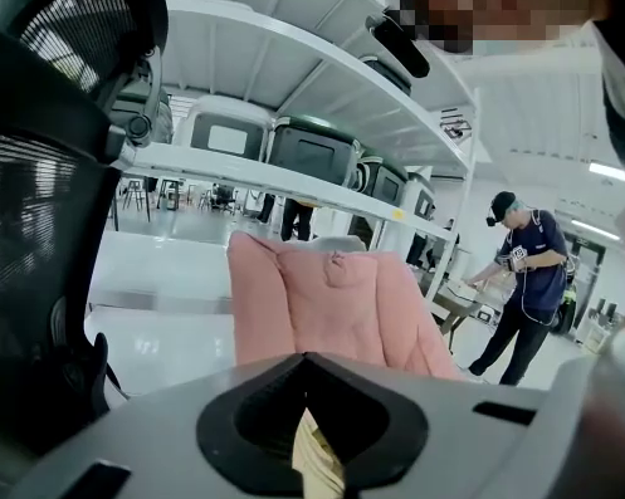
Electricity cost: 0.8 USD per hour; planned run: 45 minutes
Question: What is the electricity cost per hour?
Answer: 0.8 USD per hour

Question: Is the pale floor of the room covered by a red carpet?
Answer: No, the floor is bare and pale.

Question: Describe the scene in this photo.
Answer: A gripper with a black tip is in the foreground, in front of a padded pink item and a white metal shelving unit holding several bulky containers. On the right, a person in a dark shirt and cap works at a table. The room is bright, with a pale floor and stools in the background.

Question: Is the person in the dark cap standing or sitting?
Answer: Standing

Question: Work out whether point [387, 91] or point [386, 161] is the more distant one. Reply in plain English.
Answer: Looks like point [386, 161].

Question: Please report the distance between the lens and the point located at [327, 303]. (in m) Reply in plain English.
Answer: Its depth is about 0.465 m.

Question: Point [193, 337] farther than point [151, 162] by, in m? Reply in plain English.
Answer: Looks like 0.096 m.

